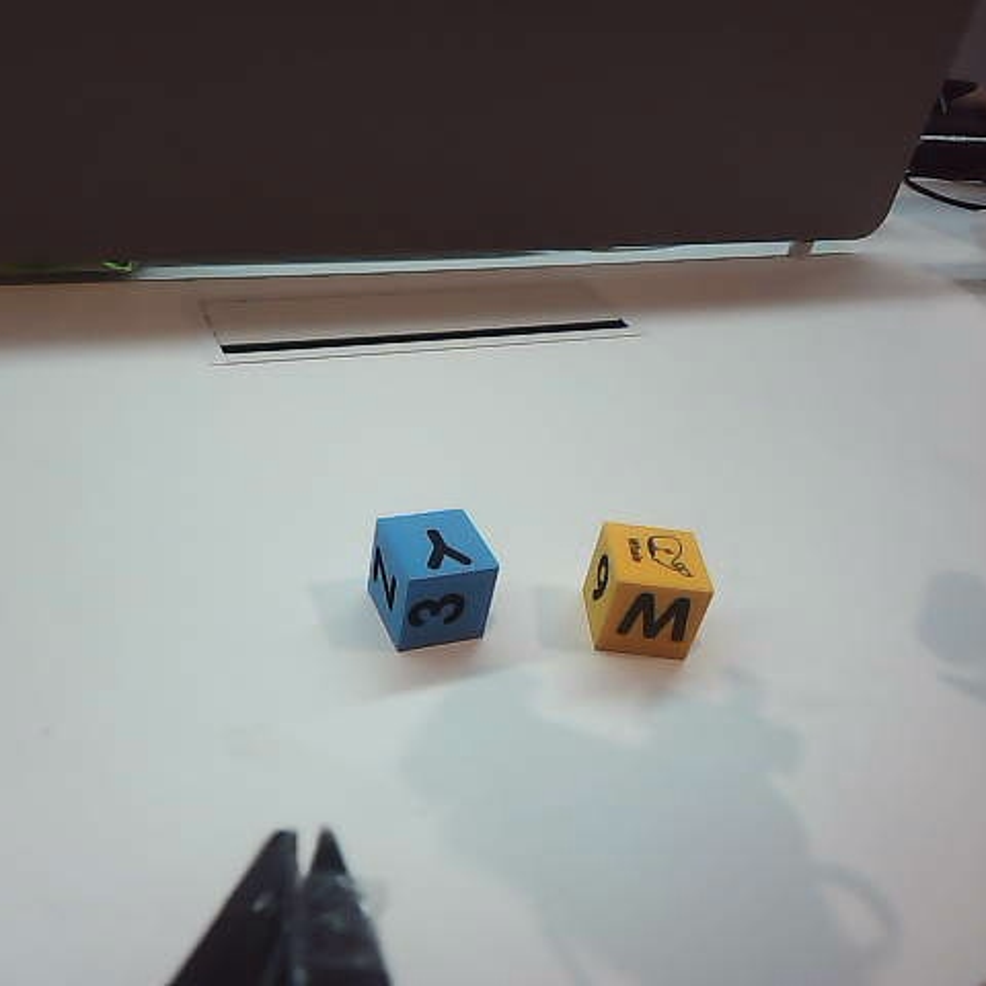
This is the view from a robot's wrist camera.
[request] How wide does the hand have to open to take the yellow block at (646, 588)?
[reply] ~2.7 inches
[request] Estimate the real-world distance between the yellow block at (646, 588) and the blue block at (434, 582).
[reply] ~4.3 inches
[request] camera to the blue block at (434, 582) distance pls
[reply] ~18.1 inches
